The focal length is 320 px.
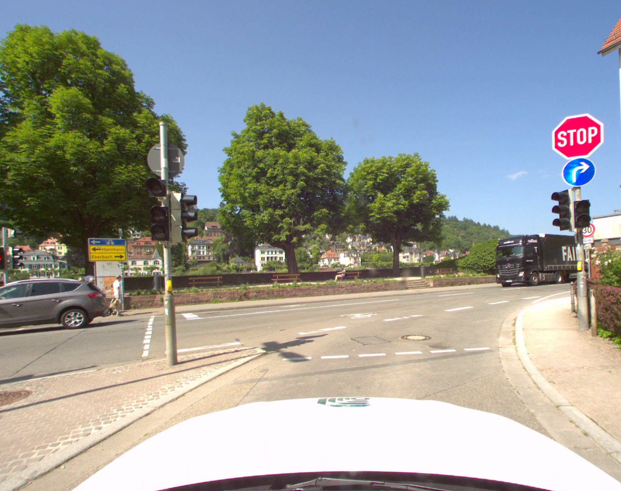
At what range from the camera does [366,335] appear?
745 cm

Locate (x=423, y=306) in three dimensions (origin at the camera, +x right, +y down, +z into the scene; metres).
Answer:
(4.66, 2.46, 12.67)

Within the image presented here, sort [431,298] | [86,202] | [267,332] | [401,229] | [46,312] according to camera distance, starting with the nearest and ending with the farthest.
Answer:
[267,332], [46,312], [431,298], [86,202], [401,229]

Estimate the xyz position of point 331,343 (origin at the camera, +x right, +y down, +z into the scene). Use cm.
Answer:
(48, 213, 695)

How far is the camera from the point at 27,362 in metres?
6.56

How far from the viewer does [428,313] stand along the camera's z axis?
10.8 meters

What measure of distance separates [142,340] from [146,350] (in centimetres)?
112

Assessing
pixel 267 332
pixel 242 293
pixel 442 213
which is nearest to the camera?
pixel 267 332

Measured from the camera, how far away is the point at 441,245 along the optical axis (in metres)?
31.8

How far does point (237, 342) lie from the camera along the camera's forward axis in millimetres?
7558

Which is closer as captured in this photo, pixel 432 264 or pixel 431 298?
pixel 431 298

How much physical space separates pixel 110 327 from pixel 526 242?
2592 centimetres

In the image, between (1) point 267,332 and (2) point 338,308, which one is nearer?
(1) point 267,332

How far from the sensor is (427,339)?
6838mm

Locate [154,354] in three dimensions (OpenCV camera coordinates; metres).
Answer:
(-3.14, 2.20, 6.69)

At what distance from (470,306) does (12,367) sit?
43.0ft

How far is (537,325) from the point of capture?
6.96 meters

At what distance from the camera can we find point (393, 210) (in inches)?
1186

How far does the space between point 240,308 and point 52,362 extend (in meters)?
10.0

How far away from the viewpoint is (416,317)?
32.5 ft

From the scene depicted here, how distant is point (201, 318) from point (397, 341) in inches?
314

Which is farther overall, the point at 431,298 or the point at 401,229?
the point at 401,229

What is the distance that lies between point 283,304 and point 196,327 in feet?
25.4
